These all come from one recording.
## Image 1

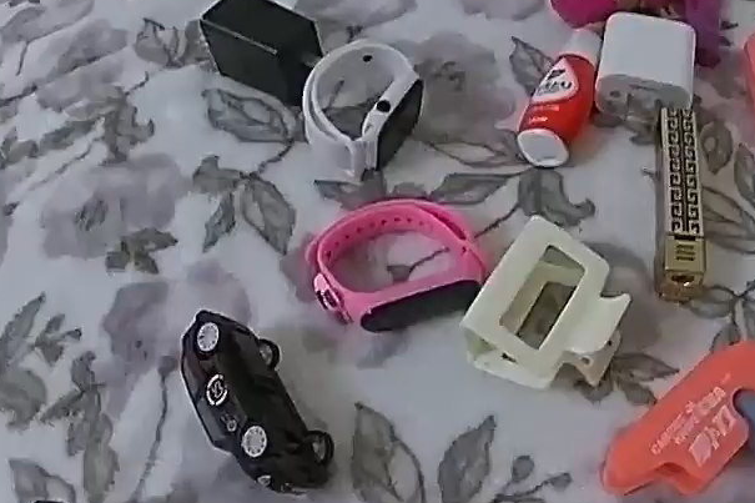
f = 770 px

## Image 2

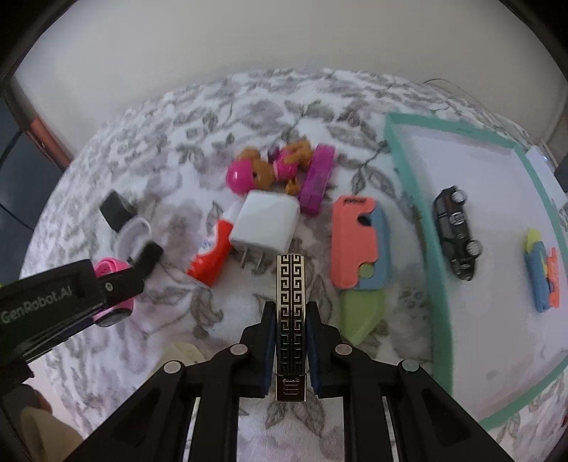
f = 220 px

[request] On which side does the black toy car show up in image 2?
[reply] right
